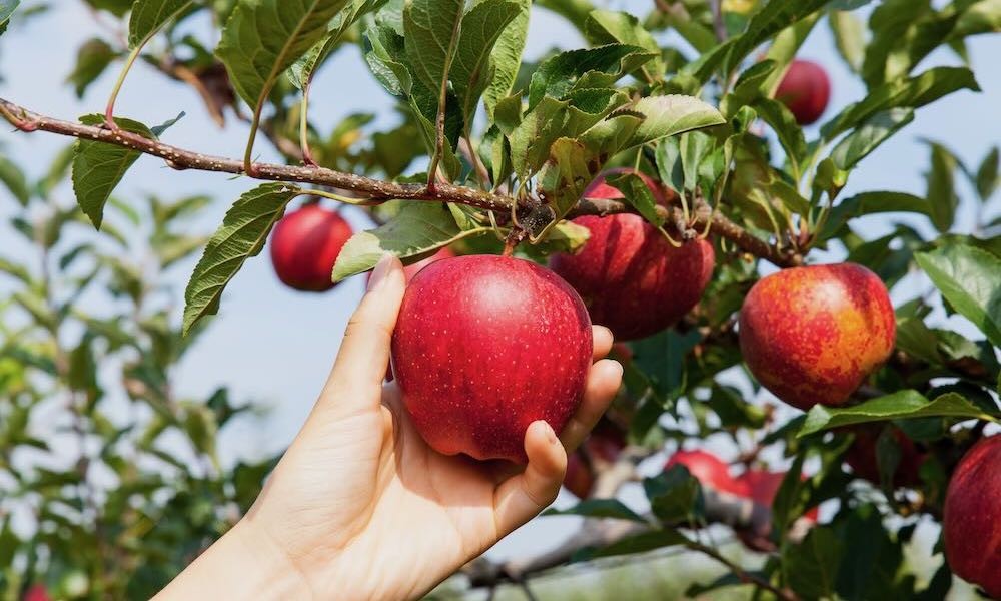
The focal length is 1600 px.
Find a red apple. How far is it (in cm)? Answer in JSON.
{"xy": [488, 354], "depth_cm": 59.1}
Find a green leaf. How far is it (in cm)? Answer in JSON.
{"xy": [891, 410], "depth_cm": 63.2}
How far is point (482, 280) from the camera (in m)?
0.598
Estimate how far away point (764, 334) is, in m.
0.704
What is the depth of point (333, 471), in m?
0.644
